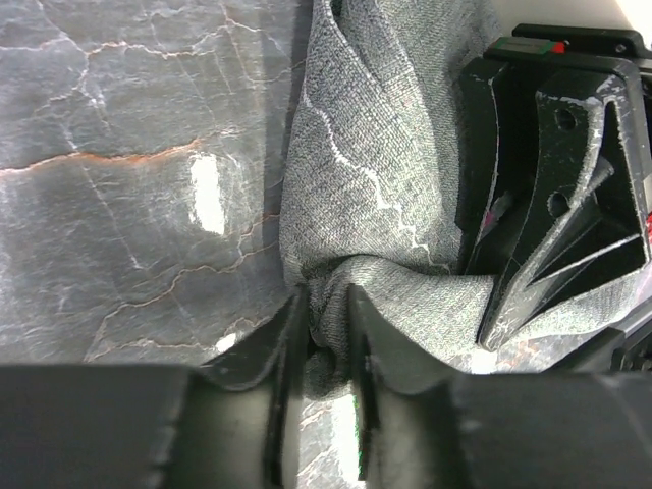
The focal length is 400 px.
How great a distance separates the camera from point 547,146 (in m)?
0.137

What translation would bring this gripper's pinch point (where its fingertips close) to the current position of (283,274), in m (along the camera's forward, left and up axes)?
(0.001, 0.016, 0.008)

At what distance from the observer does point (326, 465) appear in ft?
0.618

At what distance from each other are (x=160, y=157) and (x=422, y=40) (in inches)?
4.47

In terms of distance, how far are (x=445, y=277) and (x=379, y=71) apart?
0.086 metres

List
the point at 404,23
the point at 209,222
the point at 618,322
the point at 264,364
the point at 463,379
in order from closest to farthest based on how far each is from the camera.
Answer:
the point at 463,379 → the point at 264,364 → the point at 209,222 → the point at 404,23 → the point at 618,322

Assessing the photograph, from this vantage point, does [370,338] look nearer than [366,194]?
Yes

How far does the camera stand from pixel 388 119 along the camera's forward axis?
0.132 metres

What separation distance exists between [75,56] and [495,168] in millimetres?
154

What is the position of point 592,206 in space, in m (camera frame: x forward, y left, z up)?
(0.159, -0.105, 0.016)

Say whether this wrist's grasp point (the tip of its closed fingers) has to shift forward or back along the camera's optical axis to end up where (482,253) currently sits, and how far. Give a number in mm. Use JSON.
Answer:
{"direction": "forward", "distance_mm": 42}

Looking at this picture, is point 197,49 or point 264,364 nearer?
point 264,364

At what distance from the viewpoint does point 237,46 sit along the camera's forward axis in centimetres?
12.3

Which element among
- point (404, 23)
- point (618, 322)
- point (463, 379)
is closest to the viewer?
point (463, 379)

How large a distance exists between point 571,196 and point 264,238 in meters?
0.109

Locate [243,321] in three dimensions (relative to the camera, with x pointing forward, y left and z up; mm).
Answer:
(145, 32, -27)

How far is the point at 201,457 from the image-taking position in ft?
0.135

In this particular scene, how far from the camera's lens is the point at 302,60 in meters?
0.136

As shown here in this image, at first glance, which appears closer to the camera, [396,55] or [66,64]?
[66,64]

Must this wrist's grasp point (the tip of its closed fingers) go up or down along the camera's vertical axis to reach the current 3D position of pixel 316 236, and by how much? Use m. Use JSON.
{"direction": "up", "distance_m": 0.022}

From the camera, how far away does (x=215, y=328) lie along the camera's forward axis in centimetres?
13.9

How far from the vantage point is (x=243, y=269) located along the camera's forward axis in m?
0.141

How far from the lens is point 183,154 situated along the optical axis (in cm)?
12.1

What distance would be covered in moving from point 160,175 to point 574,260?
162 millimetres

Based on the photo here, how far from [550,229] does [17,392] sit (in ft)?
0.527

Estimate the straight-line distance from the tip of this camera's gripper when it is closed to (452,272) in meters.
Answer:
0.082

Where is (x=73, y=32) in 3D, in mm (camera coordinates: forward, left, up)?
(99, 65, 54)
